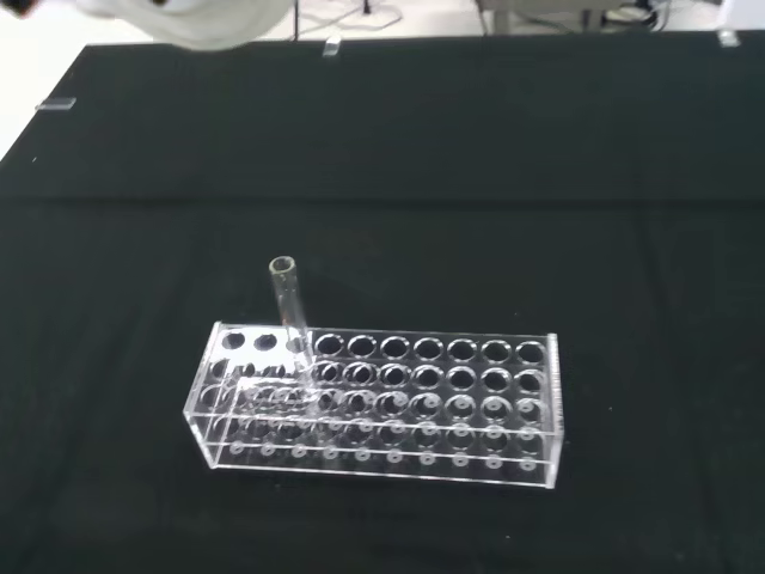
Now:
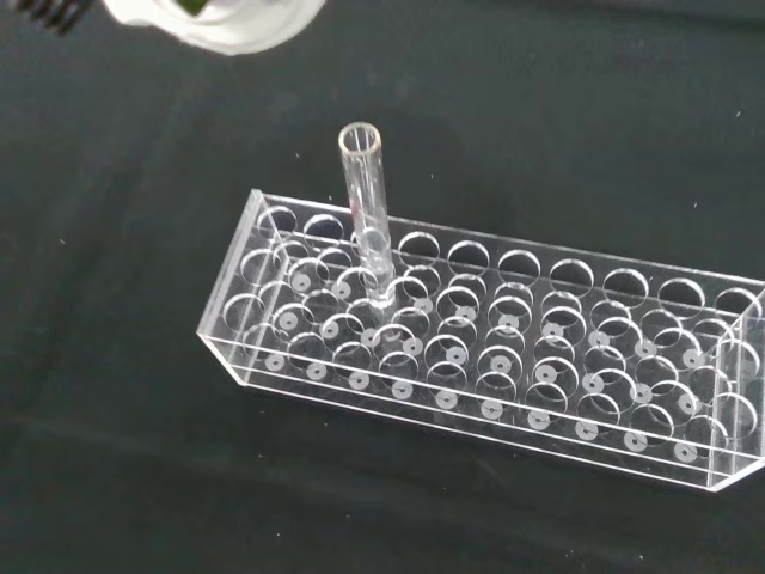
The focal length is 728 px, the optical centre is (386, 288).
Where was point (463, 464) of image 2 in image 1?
[378, 495]
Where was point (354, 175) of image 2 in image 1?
[280, 287]
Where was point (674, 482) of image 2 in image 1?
[524, 485]
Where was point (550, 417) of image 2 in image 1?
[435, 457]
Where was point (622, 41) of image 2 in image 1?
[457, 221]
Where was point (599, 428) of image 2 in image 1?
[468, 459]
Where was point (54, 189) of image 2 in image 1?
[63, 357]
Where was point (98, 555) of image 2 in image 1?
out of view
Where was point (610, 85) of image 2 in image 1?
[453, 247]
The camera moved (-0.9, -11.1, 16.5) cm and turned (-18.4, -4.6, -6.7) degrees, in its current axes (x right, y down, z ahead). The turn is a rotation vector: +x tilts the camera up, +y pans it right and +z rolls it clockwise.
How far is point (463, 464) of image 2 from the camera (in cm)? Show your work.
Same point in image 1: (378, 495)
Lens distortion: small
Without the rotation = (378, 495) rotated by (18.4, 4.6, 6.7) degrees = (426, 258)
Parallax in y = 258 - 464 = -206 px
Pixels from centre = 258 - 288 = -30 px
Depth = (focal length · move down - pixels from centre · move ahead) / parallax = (728 · (-11.1) - (-30) · 16.5) / (-206) = (-8080.8 - (-495)) / (-206) = -7585.8 / (-206) = 36.8 cm
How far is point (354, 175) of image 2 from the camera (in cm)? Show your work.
Same point in image 1: (280, 287)
Lens distortion: small
Without the rotation = (280, 287) rotated by (18.4, 4.6, 6.7) degrees = (350, 36)
Parallax in y = 36 - 175 = -139 px
Pixels from centre = 36 - 288 = -252 px
Depth = (focal length · move down - pixels from centre · move ahead) / parallax = (728 · (-11.1) - (-252) · 16.5) / (-139) = (-8080.8 - (-4158)) / (-139) = -3922.8 / (-139) = 28.2 cm
